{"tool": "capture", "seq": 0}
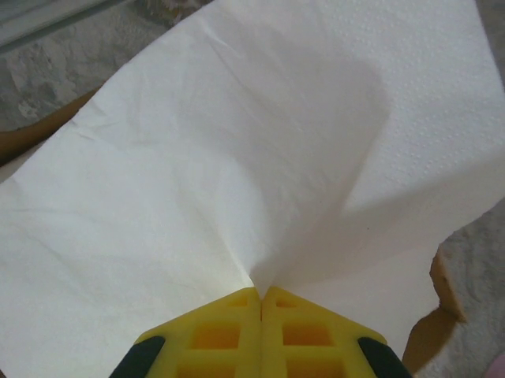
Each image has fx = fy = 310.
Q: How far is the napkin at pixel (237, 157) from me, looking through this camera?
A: 8.4 centimetres.
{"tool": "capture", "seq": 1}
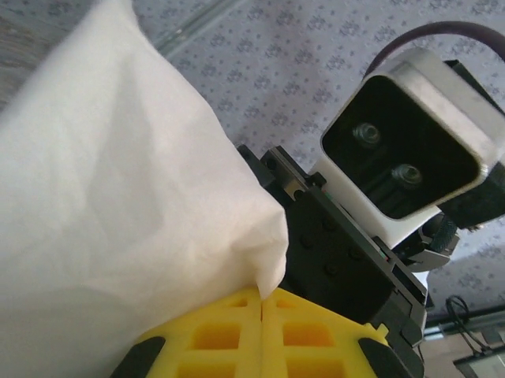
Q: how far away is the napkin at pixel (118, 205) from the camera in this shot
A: 7.8 centimetres.
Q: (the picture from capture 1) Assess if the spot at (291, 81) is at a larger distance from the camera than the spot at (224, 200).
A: Yes.
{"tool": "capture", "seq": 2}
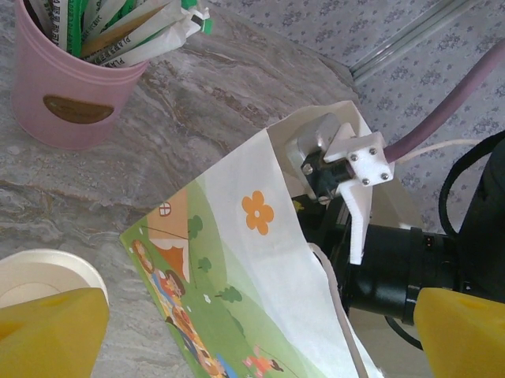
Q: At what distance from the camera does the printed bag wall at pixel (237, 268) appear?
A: 20.6 centimetres.
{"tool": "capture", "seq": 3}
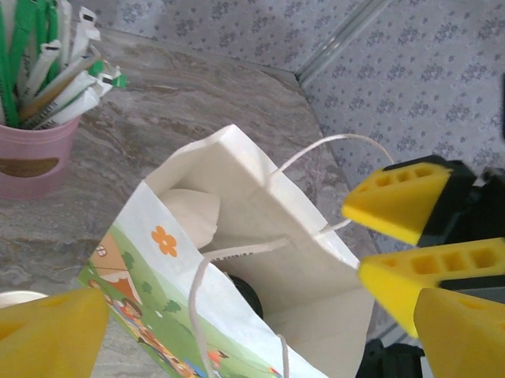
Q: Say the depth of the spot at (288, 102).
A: 85.6 centimetres.
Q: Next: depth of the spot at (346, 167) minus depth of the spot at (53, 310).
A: 84.4 centimetres.
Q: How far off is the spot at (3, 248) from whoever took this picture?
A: 35.8 centimetres.
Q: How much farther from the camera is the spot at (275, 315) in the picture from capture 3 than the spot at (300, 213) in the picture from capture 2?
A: 16.4 centimetres.
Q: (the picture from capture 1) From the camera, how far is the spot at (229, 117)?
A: 91.9 centimetres.
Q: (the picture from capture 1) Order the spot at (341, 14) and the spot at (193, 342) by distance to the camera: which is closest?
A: The spot at (193, 342).
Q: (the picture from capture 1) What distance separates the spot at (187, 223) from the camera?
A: 8.1 centimetres.
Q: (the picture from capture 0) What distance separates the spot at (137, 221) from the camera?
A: 9.9 centimetres.
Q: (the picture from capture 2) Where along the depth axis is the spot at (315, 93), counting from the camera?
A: 72.3 centimetres.
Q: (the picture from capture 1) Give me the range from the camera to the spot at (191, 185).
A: 8.4 centimetres.
